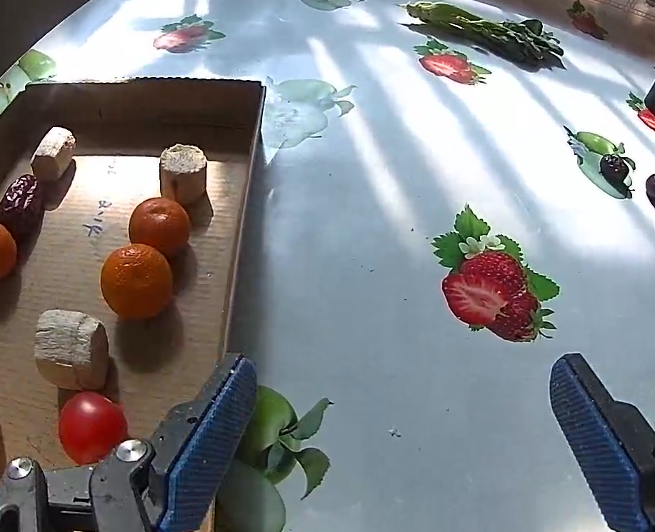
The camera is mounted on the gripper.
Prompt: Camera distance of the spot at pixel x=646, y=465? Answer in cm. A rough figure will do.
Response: Its depth is about 6 cm.

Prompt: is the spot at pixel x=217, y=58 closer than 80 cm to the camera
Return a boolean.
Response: True

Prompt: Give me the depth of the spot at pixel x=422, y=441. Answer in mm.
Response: 183 mm or so.

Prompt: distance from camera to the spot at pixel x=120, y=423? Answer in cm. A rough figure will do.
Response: Roughly 16 cm from the viewpoint.

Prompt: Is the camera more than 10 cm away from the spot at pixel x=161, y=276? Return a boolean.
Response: True

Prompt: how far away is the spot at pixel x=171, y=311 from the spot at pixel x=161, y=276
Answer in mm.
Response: Looks like 24 mm.

